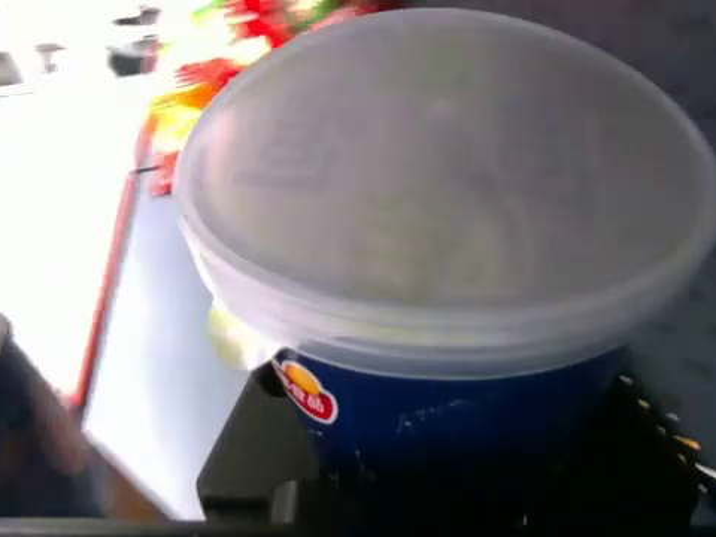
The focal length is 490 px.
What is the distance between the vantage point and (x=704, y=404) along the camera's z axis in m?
0.219

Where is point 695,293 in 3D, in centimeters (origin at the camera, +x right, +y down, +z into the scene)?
(15.4, 1.1, 21.7)

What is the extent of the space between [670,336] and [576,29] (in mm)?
174

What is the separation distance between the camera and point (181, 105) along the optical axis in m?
0.462

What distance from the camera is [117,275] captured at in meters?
0.412

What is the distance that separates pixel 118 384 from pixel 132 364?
0.052 ft

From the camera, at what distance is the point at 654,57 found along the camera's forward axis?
8.77 inches

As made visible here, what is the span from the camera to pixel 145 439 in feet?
1.021

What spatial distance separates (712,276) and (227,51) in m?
0.407

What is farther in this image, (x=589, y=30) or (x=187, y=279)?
(x=187, y=279)

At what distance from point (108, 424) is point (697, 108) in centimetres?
36.7

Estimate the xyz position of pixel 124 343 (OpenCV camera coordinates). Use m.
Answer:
(-0.169, 0.055, 0.363)

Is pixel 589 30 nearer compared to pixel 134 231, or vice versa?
pixel 589 30

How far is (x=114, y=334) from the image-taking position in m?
0.368

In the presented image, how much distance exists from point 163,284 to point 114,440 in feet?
0.436

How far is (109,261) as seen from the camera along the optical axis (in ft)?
1.393

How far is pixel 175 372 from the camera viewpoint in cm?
34.6

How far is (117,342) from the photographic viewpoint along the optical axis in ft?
1.194

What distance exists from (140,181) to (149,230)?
0.262 feet

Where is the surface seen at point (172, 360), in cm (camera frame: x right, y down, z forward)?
(-13.1, 6.5, 35.3)
